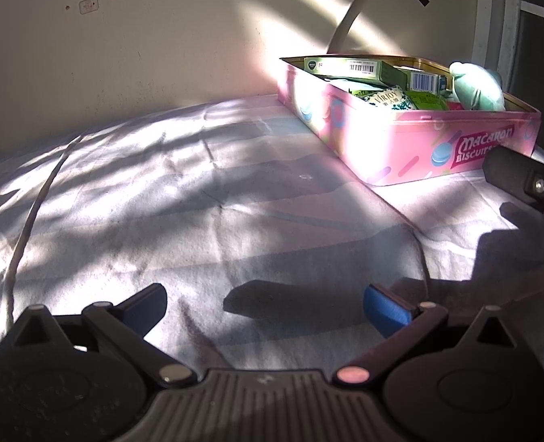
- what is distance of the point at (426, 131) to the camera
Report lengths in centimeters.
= 23
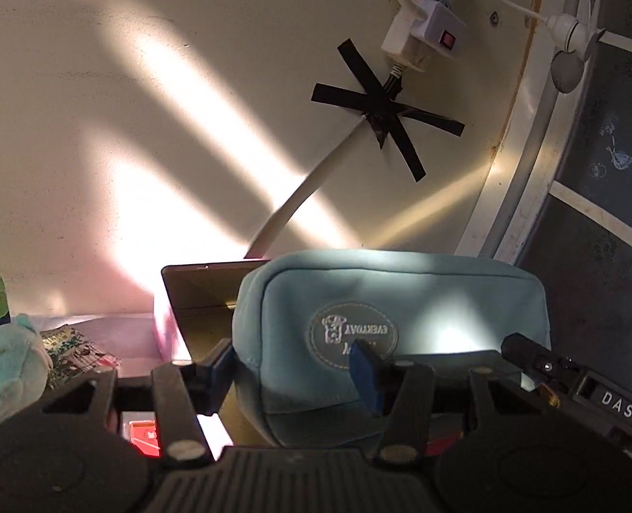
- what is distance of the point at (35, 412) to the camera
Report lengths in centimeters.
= 6
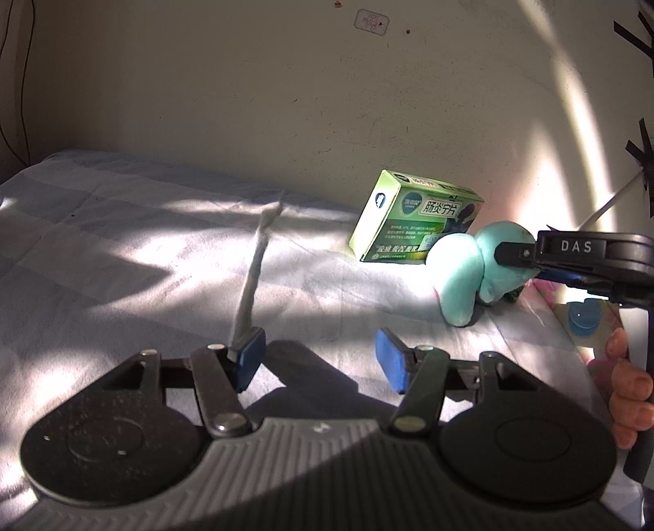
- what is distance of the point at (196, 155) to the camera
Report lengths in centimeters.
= 34
